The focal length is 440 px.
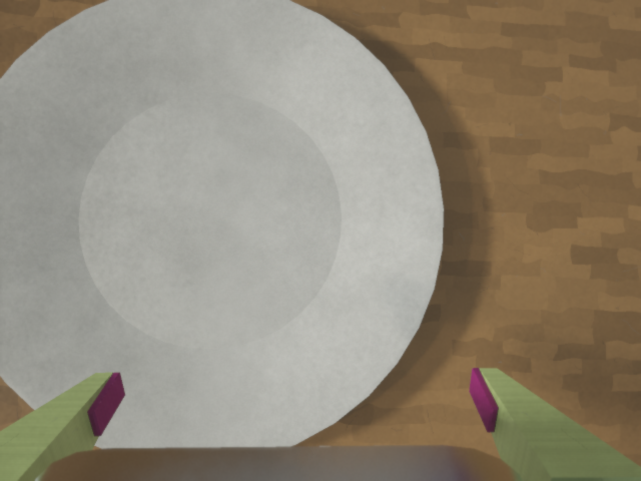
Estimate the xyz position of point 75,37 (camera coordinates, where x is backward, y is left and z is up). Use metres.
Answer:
(-0.240, 0.135, 0.112)

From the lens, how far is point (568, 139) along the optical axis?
283 mm

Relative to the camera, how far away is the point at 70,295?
0.24 m

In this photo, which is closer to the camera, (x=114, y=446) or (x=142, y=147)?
(x=114, y=446)

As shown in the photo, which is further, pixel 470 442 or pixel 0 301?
pixel 470 442

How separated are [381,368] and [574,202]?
0.17 meters

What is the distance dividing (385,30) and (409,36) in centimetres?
1.6

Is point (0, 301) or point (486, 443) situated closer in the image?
point (0, 301)

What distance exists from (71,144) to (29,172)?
0.03 metres

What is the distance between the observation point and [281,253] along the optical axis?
0.26 meters

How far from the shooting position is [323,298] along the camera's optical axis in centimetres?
25.5

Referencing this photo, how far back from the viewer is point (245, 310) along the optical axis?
252 mm

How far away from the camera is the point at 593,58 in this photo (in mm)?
290

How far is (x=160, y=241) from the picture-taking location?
251mm

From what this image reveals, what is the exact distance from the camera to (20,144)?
9.36 inches

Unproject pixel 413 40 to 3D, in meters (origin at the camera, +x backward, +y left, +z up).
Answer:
(-0.280, -0.060, 0.129)

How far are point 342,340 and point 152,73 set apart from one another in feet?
0.62
